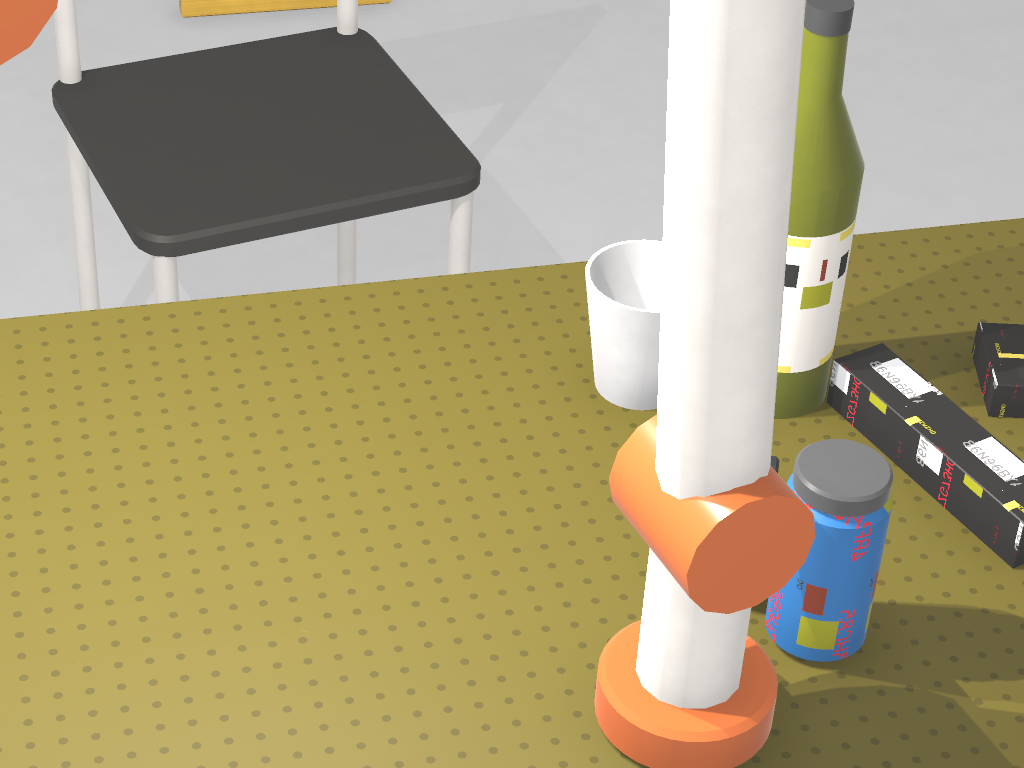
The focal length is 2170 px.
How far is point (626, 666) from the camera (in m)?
1.254
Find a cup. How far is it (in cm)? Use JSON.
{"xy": [625, 326], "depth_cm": 145.3}
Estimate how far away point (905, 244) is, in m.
1.690
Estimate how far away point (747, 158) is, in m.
1.002
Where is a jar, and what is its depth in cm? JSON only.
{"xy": [838, 552], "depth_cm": 125.4}
